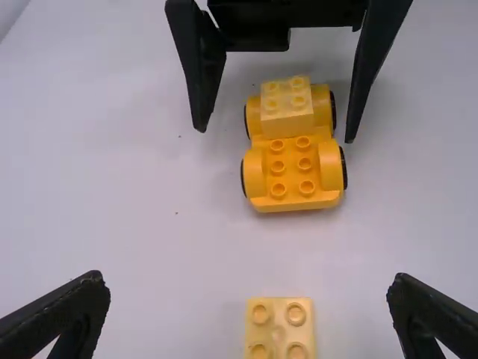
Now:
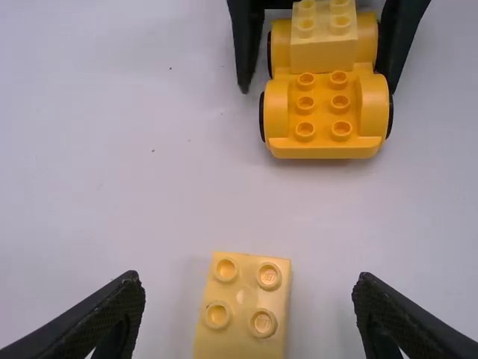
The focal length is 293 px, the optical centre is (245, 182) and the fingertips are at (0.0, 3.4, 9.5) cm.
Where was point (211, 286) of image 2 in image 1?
[249, 328]
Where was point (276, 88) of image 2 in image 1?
[252, 157]
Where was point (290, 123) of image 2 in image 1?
[266, 184]
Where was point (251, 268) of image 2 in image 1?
[280, 309]
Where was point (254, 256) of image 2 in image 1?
[281, 298]
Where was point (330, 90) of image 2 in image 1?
[297, 152]
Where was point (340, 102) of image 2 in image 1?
[305, 163]
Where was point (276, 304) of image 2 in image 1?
[305, 337]
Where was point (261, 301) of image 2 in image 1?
[292, 335]
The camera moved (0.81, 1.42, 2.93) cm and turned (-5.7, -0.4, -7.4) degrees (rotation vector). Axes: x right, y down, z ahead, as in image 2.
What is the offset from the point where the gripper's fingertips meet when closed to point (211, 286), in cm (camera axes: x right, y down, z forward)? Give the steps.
Match in image 1: (249, 328)
Lens distortion: small
With the camera's turn undone = (249, 328) rotated by (5.7, 0.4, 7.4) degrees = (235, 293)
Parallax in x = 235 - 211 = 24 px
Pixels from centre = 235 - 245 = -10 px
Depth = (focal length · move right - pixels from centre · move ahead) / parallax = (293 · 0.81 - (-10) · 2.93) / 24 = (237.33 - (-29.3)) / 24 = 266.63 / 24 = 11.1 cm
Right of the camera = (x - centre x) · depth / focal length = (211 - 245) · 11.1 / 293 = -1.3 cm
Down from the camera = (y - centre y) · depth / focal length = (286 - 182) · 11.1 / 293 = 3.9 cm
From the fingertips = (right, down, depth) - fingertips = (-1.3, 3.9, 11.1) - (0.0, 3.4, 9.5) = (-1.3, 0.5, 1.6) cm
Between the fingers? maybe
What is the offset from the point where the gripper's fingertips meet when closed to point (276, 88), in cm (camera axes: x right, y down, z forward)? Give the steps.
Match in image 1: (252, 157)
Lens distortion: small
With the camera's turn undone = (252, 157) rotated by (5.7, 0.4, 7.4) degrees = (259, 129)
Parallax in y = 129 - 88 = 41 px
Pixels from centre = 129 - 182 = -53 px
Depth = (focal length · move down - pixels from centre · move ahead) / parallax = (293 · 1.42 - (-53) · 2.93) / 41 = (416.06 - (-155.29)) / 41 = 571.35 / 41 = 13.9 cm
Right of the camera = (x - centre x) · depth / focal length = (276 - 245) · 13.9 / 293 = 1.5 cm
Down from the camera = (y - centre y) · depth / focal length = (88 - 182) · 13.9 / 293 = -4.5 cm
From the fingertips = (right, down, depth) - fingertips = (1.5, -4.5, 13.9) - (0.0, 3.4, 9.5) = (1.5, -7.9, 4.4) cm
Between the fingers? no
